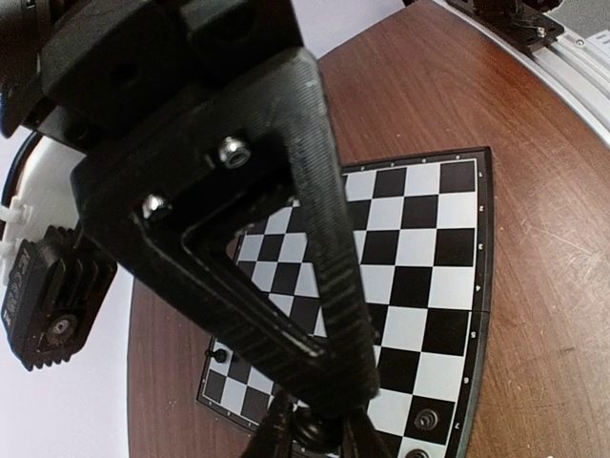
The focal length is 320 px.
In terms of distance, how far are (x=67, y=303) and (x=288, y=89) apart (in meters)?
0.101

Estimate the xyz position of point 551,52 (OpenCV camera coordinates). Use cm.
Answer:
(26.0, -20.2, 24.4)

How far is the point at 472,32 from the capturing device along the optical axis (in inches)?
12.61

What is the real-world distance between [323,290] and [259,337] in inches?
0.69

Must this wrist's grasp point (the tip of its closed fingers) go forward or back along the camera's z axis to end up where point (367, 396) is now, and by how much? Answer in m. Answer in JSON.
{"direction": "back", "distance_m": 0.025}

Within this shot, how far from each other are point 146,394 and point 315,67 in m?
0.503

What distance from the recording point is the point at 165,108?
2.29 inches

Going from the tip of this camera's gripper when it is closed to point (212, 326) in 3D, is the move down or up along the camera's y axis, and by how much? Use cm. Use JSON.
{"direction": "up", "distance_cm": 3.4}

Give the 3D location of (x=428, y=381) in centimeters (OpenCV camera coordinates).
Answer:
(8.0, 9.9, 19.9)

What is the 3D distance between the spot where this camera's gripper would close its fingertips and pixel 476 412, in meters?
0.160

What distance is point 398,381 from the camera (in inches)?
8.29

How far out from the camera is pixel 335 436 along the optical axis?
0.240 feet

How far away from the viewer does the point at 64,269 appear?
0.079 meters

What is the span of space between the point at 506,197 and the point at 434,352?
13.8 cm

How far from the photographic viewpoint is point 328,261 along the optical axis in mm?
63

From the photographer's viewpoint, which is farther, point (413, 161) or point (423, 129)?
point (423, 129)

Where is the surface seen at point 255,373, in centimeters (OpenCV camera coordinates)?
(-5.5, 12.8, 28.4)

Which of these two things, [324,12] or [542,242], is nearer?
[542,242]

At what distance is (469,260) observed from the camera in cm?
21.7

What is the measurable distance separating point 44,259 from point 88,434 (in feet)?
1.656

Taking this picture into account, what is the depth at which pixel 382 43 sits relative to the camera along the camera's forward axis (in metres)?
0.410

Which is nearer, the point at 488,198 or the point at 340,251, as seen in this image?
the point at 340,251

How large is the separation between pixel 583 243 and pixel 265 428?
0.798ft

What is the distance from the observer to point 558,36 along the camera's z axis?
0.799ft

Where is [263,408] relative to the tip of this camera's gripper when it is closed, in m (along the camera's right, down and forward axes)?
(-0.047, 0.103, 0.170)

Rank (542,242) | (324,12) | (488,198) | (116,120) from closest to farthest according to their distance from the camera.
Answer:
(116,120) → (542,242) → (488,198) → (324,12)

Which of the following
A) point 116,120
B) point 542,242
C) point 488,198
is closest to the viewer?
point 116,120
